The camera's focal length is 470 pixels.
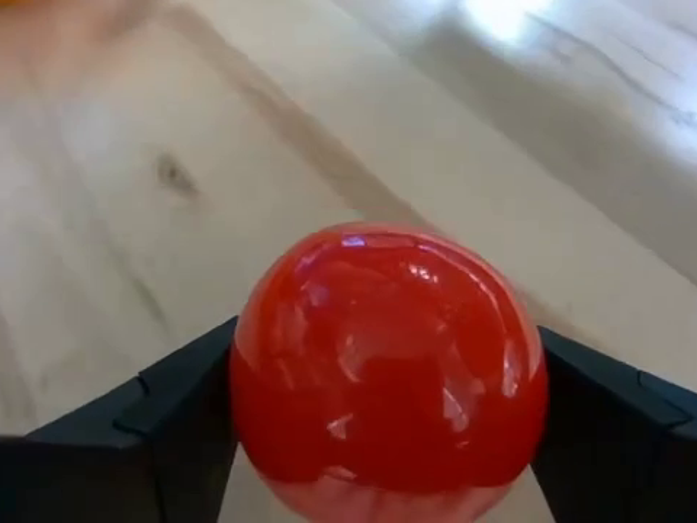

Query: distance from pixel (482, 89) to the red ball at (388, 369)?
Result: about 13.0cm
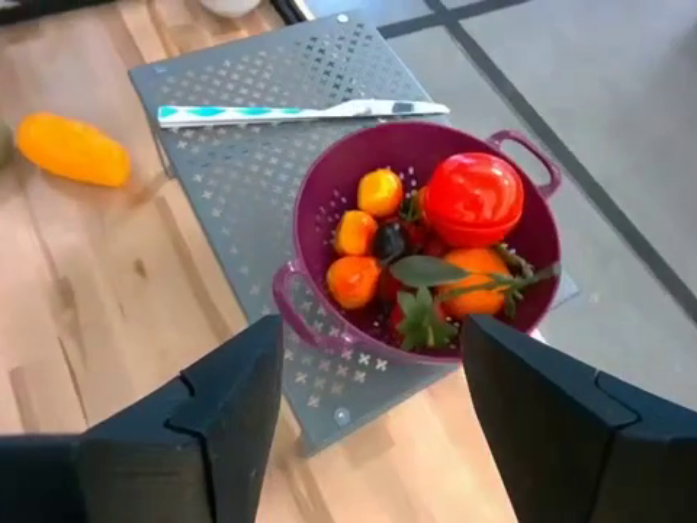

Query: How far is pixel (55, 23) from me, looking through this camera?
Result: about 55.6cm
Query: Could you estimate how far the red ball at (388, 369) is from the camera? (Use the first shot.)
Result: about 7.0cm
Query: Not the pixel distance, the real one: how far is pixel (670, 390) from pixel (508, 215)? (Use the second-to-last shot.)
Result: about 8.2cm
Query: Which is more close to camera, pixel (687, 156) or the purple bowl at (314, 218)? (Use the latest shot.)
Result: the purple bowl at (314, 218)
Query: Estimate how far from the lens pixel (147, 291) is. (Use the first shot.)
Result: about 13.2cm
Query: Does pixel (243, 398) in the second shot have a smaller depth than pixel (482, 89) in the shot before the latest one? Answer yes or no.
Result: yes
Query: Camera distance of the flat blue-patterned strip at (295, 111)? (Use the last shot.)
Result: about 36.6cm
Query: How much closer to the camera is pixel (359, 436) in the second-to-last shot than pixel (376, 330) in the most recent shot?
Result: 20.9cm
